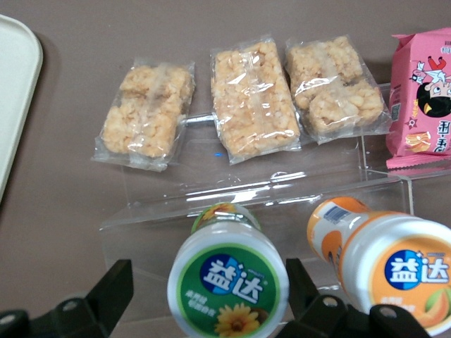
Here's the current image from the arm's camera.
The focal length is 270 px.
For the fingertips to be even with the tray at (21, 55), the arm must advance 5.7 inches.
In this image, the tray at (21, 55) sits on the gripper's left.
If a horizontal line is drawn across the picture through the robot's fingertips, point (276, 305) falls below it.
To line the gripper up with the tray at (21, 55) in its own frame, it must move 6.1 inches up.
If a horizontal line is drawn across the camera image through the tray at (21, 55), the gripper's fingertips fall below it.
